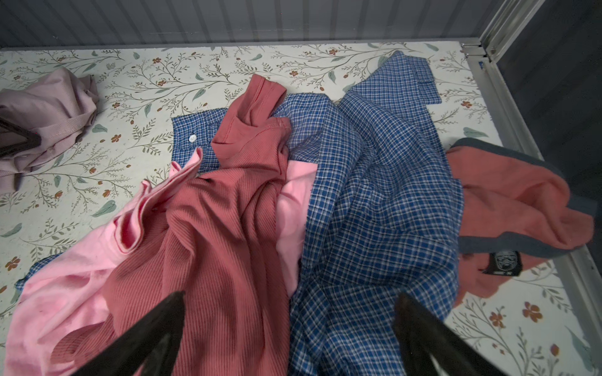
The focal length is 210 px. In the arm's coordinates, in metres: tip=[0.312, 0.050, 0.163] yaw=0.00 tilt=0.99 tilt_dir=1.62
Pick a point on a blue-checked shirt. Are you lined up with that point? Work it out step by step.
Blue-checked shirt: pixel (375, 201)
Where the gripper would land if lowered vertically: (294, 307)
Error right in the image ≈ 0.077 m
Error up in the image ≈ 0.083 m
Image right, in the arm's axes = (cos(yaw), sin(yaw)) = (cos(0.00), sin(0.00)) = (1.000, 0.000)
Image up, in the arm's axes = (-sin(yaw), cos(yaw)) = (0.000, 1.000)
Move = error right × image right + error up × image up = 0.077 × (1.000, 0.000) + 0.083 × (0.000, 1.000) = (0.077, 0.083) m
Goal = tip + move = (0.312, 0.050) + (0.077, 0.083) = (0.389, 0.133) m
Distance to move = √(0.077² + 0.083²) = 0.113 m
Lined up (within 0.02 m)? 0.113 ≥ 0.02, so no
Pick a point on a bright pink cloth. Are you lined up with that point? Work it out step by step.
Bright pink cloth: pixel (65, 286)
Where the gripper would land if lowered vertically: (294, 307)
Error right in the image ≈ -0.202 m
Error up in the image ≈ 0.016 m
Image right, in the arm's axes = (cos(yaw), sin(yaw)) = (cos(0.00), sin(0.00)) = (1.000, 0.000)
Image up, in the arm's axes = (-sin(yaw), cos(yaw)) = (0.000, 1.000)
Move = error right × image right + error up × image up = -0.202 × (1.000, 0.000) + 0.016 × (0.000, 1.000) = (-0.202, 0.016) m
Goal = tip + move = (0.312, 0.050) + (-0.202, 0.016) = (0.110, 0.066) m
Distance to move = √((-0.202)² + 0.016²) = 0.203 m
Lined up (within 0.02 m)? 0.203 ≥ 0.02, so no
